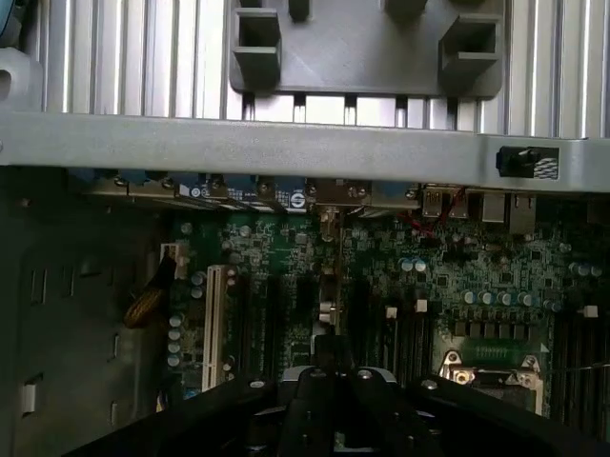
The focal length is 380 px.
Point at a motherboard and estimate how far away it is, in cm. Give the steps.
Location: (464, 300)
Endpoints: (170, 308), (603, 316)
Size in pixels = sqrt((603 - 170)^2 + (316 - 308)^2) = 433 px
Real size: about 30.1 cm
Distance = focal length * real size / size in pixels = 380 * 30.1 / 433 = 26.4 cm
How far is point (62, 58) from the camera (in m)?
0.28
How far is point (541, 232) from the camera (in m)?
0.27
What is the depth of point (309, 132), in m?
0.12
